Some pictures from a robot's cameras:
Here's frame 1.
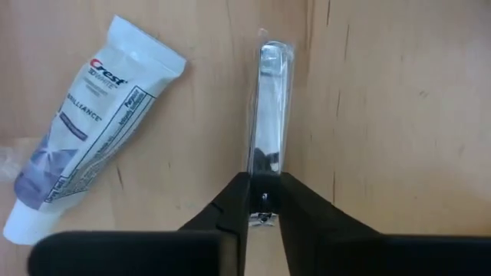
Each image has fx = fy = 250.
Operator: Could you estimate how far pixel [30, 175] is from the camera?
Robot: Roughly 95 millimeters from the viewpoint.
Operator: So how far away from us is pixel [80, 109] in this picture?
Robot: Looks like 95 millimeters.
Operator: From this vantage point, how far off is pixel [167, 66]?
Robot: That's 98 millimeters.
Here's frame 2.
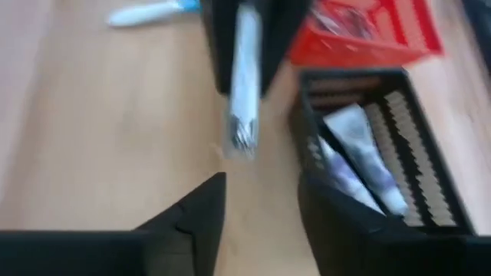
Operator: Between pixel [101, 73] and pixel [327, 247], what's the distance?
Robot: I get 198 millimeters.
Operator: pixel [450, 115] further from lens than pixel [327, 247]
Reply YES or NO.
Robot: YES
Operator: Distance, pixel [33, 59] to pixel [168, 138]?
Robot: Close to 113 millimeters.
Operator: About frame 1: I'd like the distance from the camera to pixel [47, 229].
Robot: Its depth is about 106 millimeters.
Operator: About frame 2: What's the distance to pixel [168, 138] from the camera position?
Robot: The camera is 193 millimeters from pixel [168, 138].
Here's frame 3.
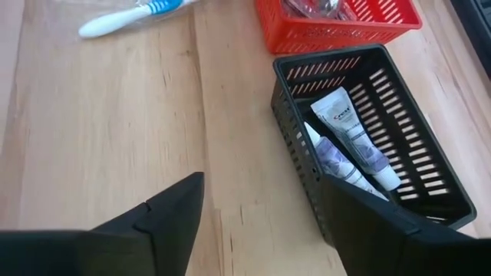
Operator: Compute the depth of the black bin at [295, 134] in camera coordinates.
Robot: I'd say 187 millimeters.
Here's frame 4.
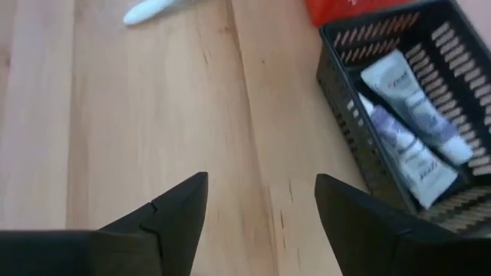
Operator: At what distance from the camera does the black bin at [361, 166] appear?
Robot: That's 185 millimeters.
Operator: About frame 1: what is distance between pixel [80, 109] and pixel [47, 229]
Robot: It's about 56 millimeters.
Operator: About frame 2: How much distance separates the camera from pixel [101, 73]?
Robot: About 193 millimeters from the camera.
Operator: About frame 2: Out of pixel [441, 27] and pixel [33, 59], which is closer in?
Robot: The nearer one is pixel [33, 59].
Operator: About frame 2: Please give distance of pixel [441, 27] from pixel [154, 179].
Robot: About 429 millimeters, straight-line.
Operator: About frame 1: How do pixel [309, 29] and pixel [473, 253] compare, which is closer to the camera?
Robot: Pixel [473, 253] is the nearer one.
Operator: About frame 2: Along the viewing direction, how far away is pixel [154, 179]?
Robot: The depth is 181 millimeters.
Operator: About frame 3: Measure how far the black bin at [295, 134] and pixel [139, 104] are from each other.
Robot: Estimated: 125 millimeters.
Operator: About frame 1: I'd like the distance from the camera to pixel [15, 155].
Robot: That's 113 millimeters.
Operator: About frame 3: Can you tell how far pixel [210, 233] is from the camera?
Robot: About 181 millimeters from the camera.
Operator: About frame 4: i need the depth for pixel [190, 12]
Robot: Pixel [190, 12] sits about 222 millimeters away.
